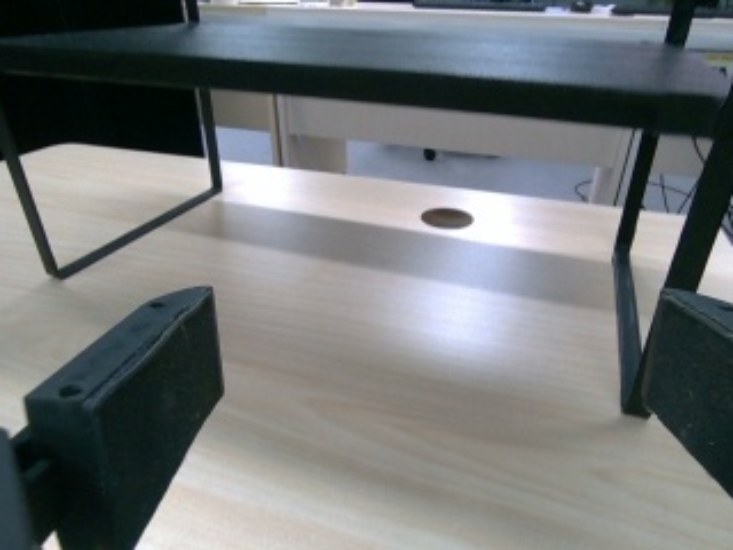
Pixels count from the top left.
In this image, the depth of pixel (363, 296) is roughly 32 centimeters.
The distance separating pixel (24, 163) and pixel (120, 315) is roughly 35 centimeters.
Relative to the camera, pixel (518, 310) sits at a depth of 30 centimeters.
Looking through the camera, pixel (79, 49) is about 24 centimeters away.
